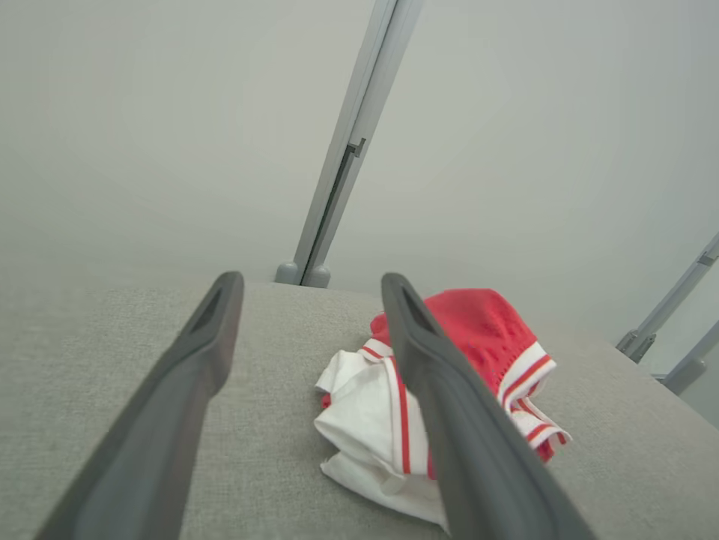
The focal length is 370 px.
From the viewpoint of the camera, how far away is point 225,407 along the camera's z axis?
23.7cm

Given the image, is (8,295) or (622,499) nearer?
(8,295)

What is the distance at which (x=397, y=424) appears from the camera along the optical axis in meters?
0.201

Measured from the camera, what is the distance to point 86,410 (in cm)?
20.0

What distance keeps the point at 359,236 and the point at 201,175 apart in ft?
1.030

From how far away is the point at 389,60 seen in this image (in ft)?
1.870

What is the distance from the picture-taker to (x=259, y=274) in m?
0.708

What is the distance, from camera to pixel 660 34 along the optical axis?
67.7 centimetres

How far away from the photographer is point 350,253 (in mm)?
746

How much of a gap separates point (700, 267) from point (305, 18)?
118.1cm

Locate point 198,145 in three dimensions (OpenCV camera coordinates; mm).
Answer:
(-251, -196, 548)

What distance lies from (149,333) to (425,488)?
21.9 cm

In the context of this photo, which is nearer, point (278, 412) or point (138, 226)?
point (278, 412)

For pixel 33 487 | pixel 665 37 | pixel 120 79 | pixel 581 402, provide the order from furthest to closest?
1. pixel 665 37
2. pixel 120 79
3. pixel 581 402
4. pixel 33 487

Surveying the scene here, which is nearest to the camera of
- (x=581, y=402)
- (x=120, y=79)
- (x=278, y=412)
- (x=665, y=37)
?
(x=278, y=412)

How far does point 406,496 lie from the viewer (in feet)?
0.694

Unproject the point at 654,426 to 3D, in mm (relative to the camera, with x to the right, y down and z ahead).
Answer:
(317, 169, 421)

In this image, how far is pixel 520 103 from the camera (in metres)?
0.673

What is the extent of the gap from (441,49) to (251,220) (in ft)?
1.378

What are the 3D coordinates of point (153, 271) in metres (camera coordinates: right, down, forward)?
(-0.206, 0.001, 0.350)

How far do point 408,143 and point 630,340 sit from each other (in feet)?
3.196

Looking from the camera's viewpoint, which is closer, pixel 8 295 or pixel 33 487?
pixel 33 487

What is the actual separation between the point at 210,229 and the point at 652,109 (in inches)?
35.22
